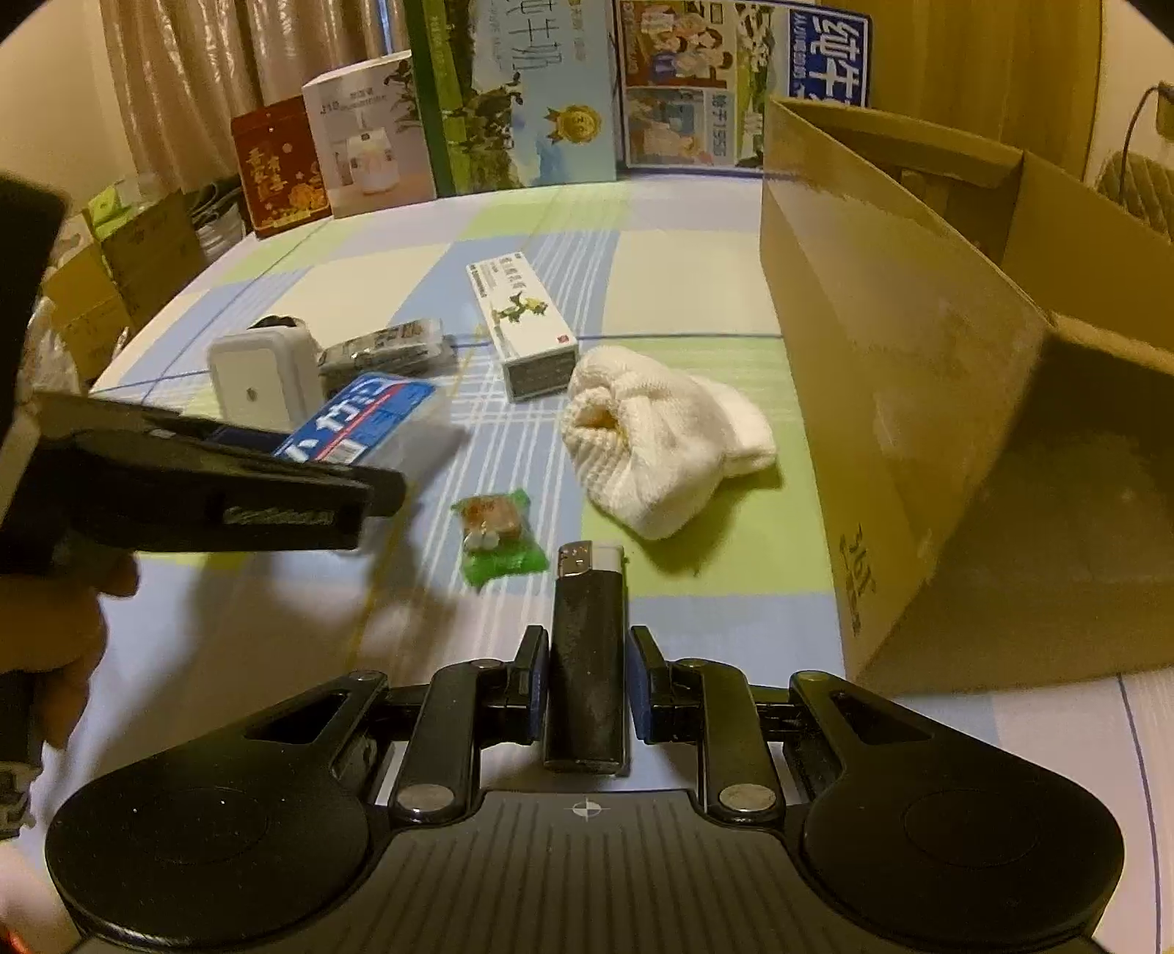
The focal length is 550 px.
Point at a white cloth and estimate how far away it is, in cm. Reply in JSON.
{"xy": [654, 435], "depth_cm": 17.1}
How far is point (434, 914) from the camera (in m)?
0.039
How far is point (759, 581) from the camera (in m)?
0.186
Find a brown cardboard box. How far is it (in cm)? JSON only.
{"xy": [992, 435], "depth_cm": 7.7}
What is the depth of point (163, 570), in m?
0.208
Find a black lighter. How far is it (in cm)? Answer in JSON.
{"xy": [585, 737], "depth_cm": 12.2}
